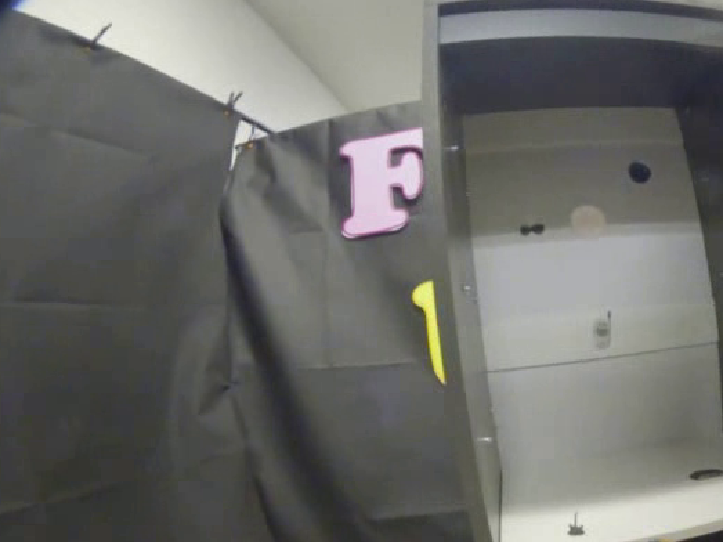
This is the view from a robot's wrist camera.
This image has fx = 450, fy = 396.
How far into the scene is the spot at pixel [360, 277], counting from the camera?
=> The camera is separated from the spot at pixel [360, 277] by 111.5 cm.
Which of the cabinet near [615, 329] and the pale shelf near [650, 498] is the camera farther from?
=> Measured from the camera, the farther of the cabinet near [615, 329] and the pale shelf near [650, 498] is the cabinet.
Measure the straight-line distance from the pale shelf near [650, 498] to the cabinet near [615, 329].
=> The real-world distance between the pale shelf near [650, 498] and the cabinet near [615, 329] is approximately 30.3 cm.
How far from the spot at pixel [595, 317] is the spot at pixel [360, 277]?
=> Straight-line distance, the spot at pixel [360, 277] to the spot at pixel [595, 317]: 63.5 cm.
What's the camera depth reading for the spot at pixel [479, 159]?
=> From the viewpoint of this photo, the spot at pixel [479, 159] is 69.3 cm away.
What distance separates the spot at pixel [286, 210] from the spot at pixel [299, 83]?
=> The 3D distance between the spot at pixel [286, 210] and the spot at pixel [299, 83] comes to 175.4 cm.
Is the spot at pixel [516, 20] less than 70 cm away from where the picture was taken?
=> Yes
